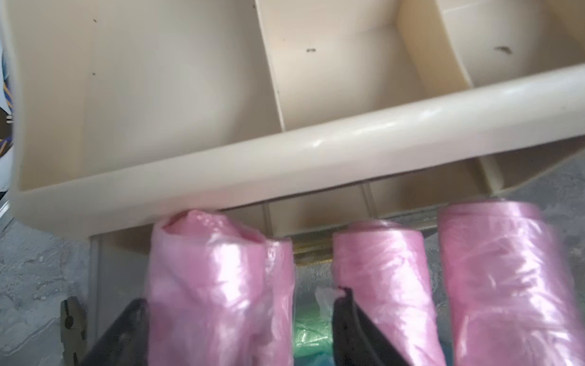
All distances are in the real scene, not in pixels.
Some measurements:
straight-line distance the spot at pixel <415, 65> to the spot at pixel <564, 199> ... 30 centimetres
sensor-to-spot at pixel <266, 32> distance ... 11 centimetres
the spot at pixel <564, 199> distance from lens ... 34 centimetres
the spot at pixel <234, 290> observed depth ... 9 centimetres
the spot at pixel <350, 51> distance to camera ... 13 centimetres
